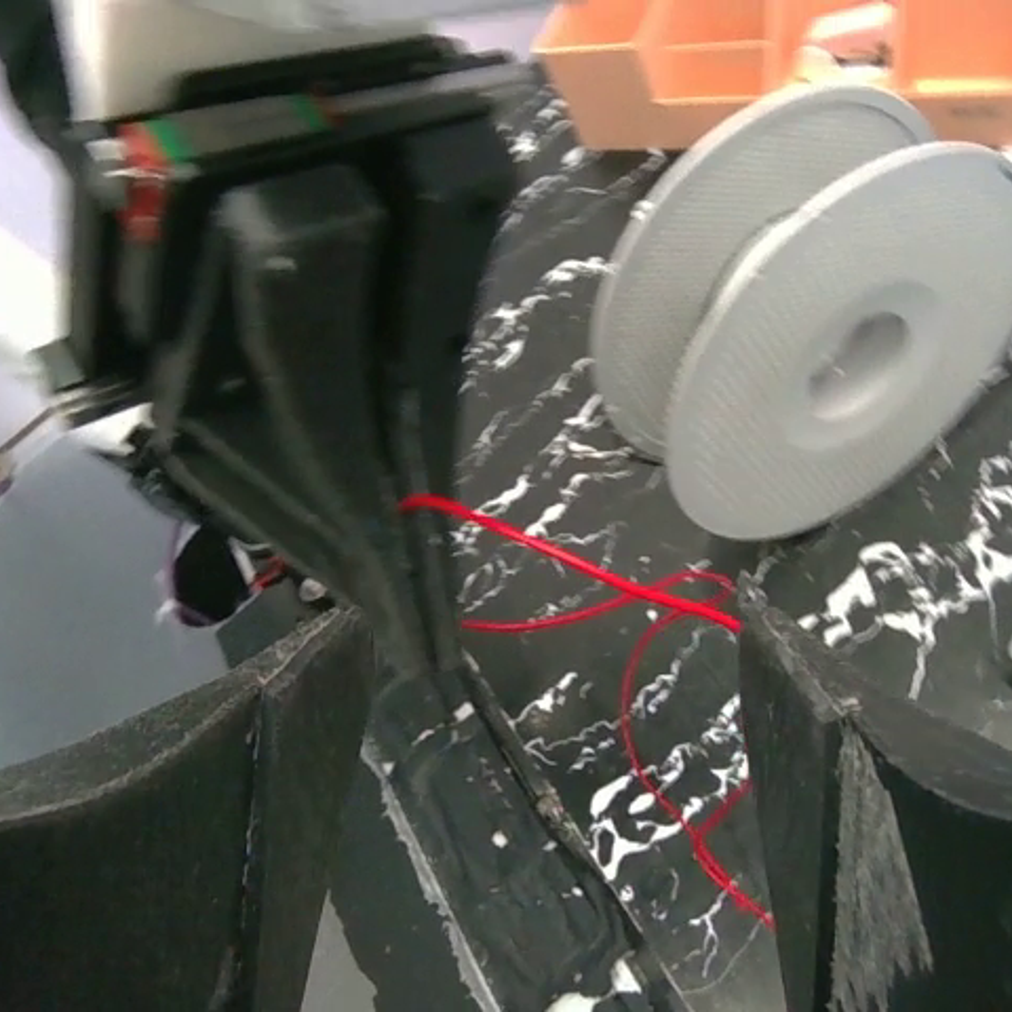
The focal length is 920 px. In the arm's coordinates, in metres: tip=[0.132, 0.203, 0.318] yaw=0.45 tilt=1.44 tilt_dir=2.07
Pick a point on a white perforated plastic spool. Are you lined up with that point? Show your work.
White perforated plastic spool: pixel (823, 127)
Where the gripper would land, going straight down: (849, 906)
Offset right in the picture ~ 0.060 m (measured parallel to the ground, though from here the point appears left of the landing spot)
Offset up in the picture ~ 0.273 m
Picture right, in the arm's axes = (cos(yaw), sin(yaw)) = (cos(0.45), sin(0.45)) = (0.900, 0.435)
Picture up, in the arm's axes = (-sin(yaw), cos(yaw)) = (-0.435, 0.900)
Move = offset right * picture right + offset up * picture up = 0.060 * (0.900, 0.435) + 0.273 * (-0.435, 0.900) = (-0.065, 0.272) m
New position = tip + move = (0.132, 0.203) + (-0.065, 0.272) = (0.067, 0.475) m
Distance to move = sqrt((-0.065)**2 + 0.272**2) = 0.280 m
Lined up (within 0.02 m)? 0.280 >= 0.02, so no
